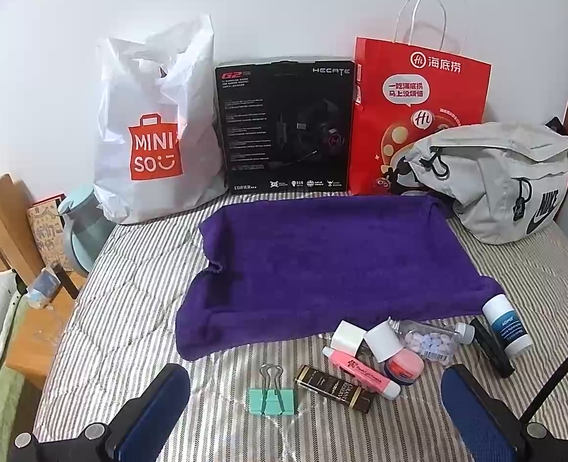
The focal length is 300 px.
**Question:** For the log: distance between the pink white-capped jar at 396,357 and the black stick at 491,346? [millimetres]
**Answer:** 125mm

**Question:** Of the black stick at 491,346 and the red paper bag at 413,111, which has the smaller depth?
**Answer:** The black stick

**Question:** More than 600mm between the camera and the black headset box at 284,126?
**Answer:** No

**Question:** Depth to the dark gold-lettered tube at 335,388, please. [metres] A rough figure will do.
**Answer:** 0.25m

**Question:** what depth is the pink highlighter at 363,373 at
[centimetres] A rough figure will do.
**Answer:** 26cm

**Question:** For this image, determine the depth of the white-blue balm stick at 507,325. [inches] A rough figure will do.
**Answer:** 10in

